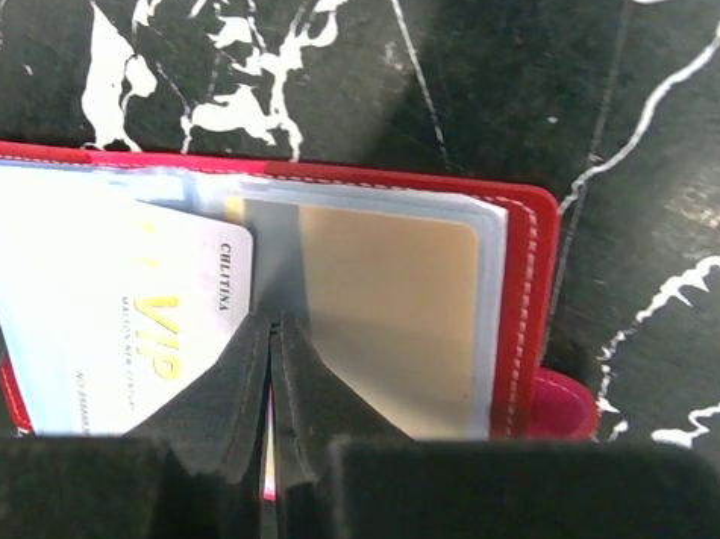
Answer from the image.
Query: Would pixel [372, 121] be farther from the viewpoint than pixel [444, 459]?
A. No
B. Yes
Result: B
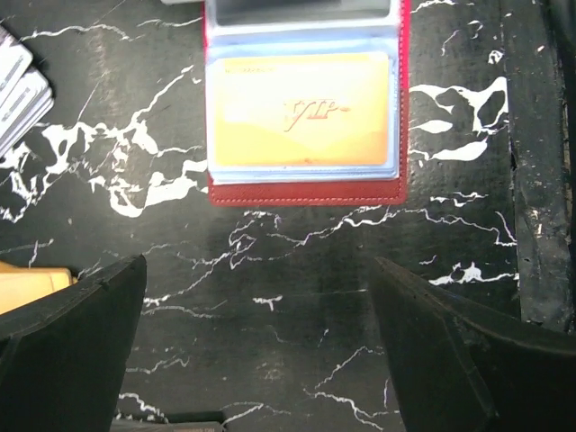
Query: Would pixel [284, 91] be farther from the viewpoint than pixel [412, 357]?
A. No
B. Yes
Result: B
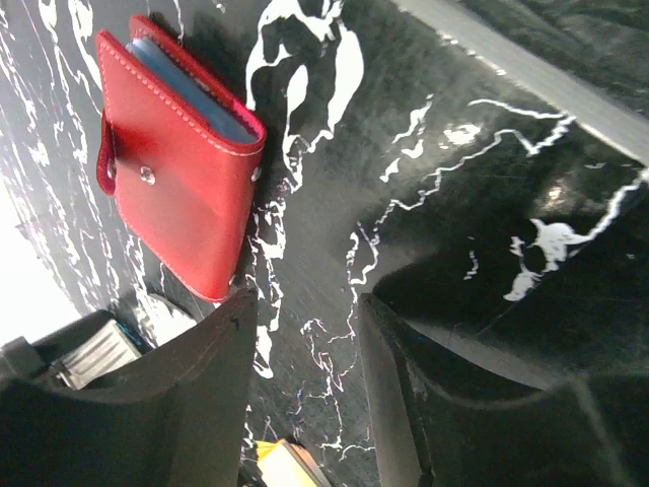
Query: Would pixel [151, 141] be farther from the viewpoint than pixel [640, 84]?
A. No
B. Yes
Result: B
